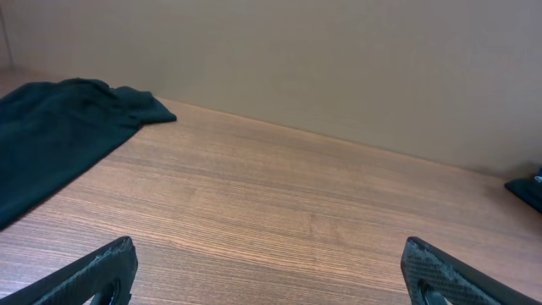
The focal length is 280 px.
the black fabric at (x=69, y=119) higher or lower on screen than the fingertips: higher
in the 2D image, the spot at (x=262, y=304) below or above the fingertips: below
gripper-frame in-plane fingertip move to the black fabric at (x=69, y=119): left by 30.1 cm, then down by 6.1 cm
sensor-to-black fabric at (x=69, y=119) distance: 40.4 cm
